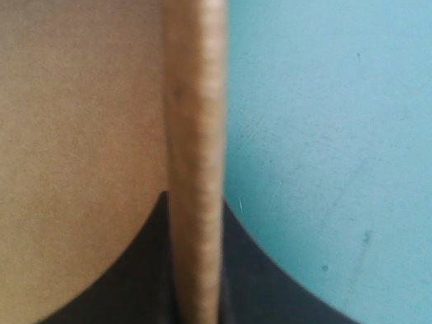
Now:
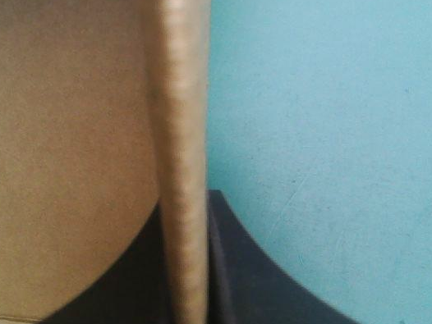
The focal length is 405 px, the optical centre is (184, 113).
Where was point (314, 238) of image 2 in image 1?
[254, 188]
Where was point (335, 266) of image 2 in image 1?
[270, 214]
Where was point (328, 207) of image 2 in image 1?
[271, 161]
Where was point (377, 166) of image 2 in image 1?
[320, 124]
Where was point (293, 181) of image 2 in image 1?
[241, 136]
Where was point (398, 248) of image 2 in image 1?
[330, 201]
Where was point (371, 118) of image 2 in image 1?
[320, 80]
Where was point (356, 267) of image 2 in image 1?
[290, 216]
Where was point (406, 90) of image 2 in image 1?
[358, 54]
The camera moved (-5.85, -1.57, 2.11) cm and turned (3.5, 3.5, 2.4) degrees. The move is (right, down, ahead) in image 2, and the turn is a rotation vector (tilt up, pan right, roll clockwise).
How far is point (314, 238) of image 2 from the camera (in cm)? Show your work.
Match in image 1: (254, 188)
Lens distortion: small
Corrected for the turn = (254, 188) rotated by (-3.5, -3.5, -2.4) degrees = (233, 211)
Parallax in x = 233 - 314 = -81 px
Pixels from centre = 233 - 184 = 49 px
Depth = (focal length * move right - pixels from centre * move ahead) / parallax = (405 * (-5.85) - 49 * 2.11) / (-81) = (-2369.25 - 103.39) / (-81) = -2472.64 / (-81) = 30.5 cm
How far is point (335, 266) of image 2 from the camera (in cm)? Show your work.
Match in image 1: (270, 214)
Lens distortion: small
Corrected for the turn = (270, 214) rotated by (-3.5, -3.5, -2.4) degrees = (250, 236)
Parallax in x = 250 - 335 = -85 px
Pixels from centre = 250 - 184 = 66 px
Depth = (focal length * move right - pixels from centre * move ahead) / parallax = (405 * (-5.85) - 66 * 2.11) / (-85) = (-2369.25 - 139.26) / (-85) = -2508.51 / (-85) = 29.5 cm
